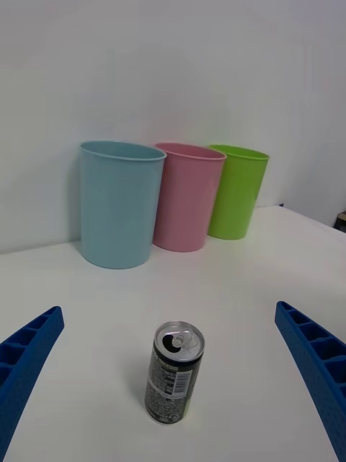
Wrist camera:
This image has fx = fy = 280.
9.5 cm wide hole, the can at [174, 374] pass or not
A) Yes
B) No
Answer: A
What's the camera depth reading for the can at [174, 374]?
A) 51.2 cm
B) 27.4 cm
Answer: B
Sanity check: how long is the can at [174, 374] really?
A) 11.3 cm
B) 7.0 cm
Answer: A
